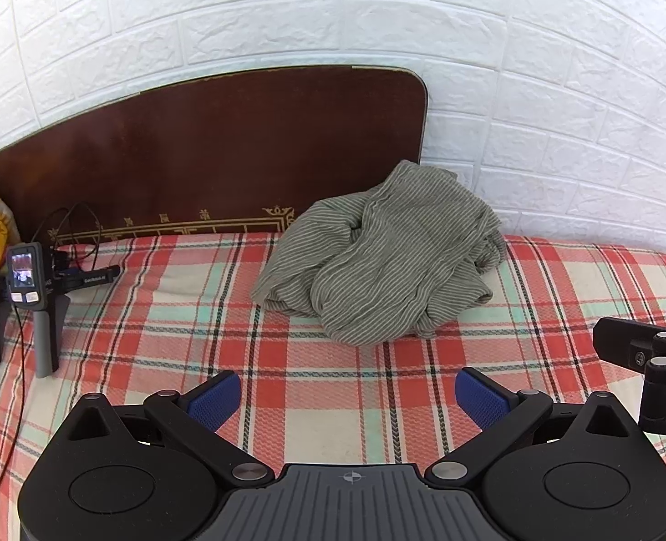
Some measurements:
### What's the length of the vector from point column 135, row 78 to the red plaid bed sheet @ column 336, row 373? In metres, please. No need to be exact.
roughly 0.45 m

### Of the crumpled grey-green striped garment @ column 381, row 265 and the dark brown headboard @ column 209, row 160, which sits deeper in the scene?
the dark brown headboard

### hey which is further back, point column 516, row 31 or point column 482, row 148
point column 482, row 148

